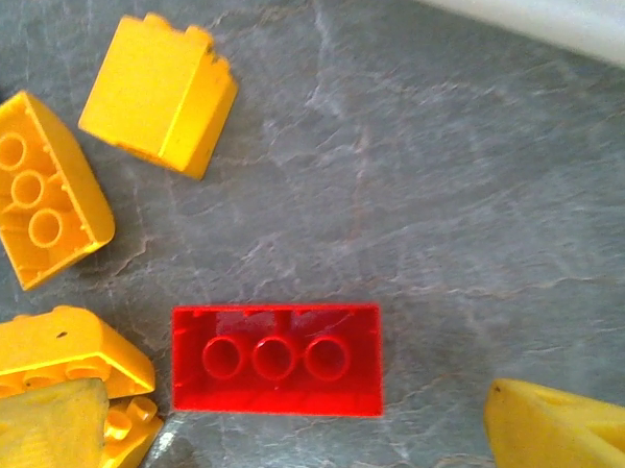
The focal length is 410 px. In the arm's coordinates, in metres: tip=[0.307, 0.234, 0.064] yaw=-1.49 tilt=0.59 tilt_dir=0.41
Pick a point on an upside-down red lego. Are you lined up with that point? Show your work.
Upside-down red lego: pixel (277, 359)
Where the gripper would land: (316, 374)
Gap right in the picture ≈ -0.013 m
Gap up in the picture ≈ 0.004 m
Picture right, in the arm's axes = (cos(yaw), sin(yaw)) = (cos(-1.49), sin(-1.49)) = (0.081, -0.997)
Picture up, in the arm's axes = (-sin(yaw), cos(yaw)) = (0.997, 0.081)
Move = gap right × picture right + gap up × picture up = -0.013 × (0.081, -0.997) + 0.004 × (0.997, 0.081) = (0.003, 0.013) m
Target = tip + move = (0.307, 0.234) + (0.003, 0.013) = (0.310, 0.247) m
Distance to move = √(0.003² + 0.013²) = 0.013 m
Lined up (within 0.02 m)? 0.013 < 0.02, so yes
